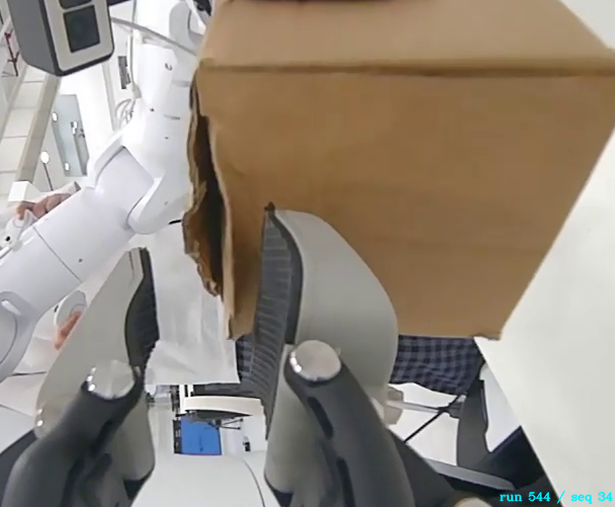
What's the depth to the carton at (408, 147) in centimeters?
10.9 cm.

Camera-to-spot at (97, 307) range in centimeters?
9.7 cm.

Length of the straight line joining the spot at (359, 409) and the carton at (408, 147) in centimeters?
5.8 cm.

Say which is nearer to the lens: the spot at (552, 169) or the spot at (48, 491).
The spot at (48, 491).

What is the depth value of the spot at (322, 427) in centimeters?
7.7 cm.

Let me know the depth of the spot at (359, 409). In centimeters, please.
8.0 cm.

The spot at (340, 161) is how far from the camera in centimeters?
11.1 cm.

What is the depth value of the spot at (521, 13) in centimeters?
11.9 cm.

